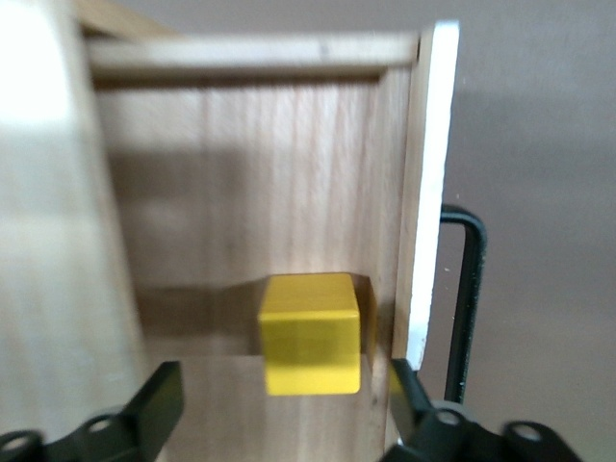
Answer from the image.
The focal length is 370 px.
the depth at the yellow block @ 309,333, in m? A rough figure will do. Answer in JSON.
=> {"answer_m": 0.16}
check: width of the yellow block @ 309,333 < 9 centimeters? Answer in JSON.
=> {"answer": true}
